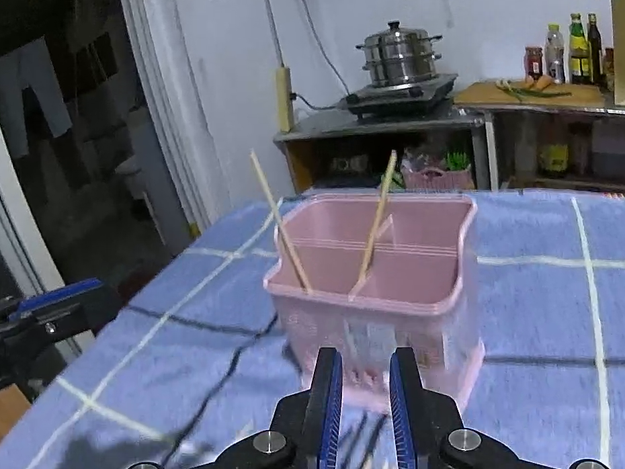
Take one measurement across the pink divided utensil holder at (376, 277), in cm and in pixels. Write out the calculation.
Actual size ≈ 17.5 cm
Edges: (373, 190), (375, 405)
Size in pixels = sqrt((375 - 373)^2 + (405 - 190)^2) = 215 px
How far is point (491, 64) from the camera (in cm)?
140.7
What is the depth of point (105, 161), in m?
2.914
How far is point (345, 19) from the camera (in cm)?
156.0
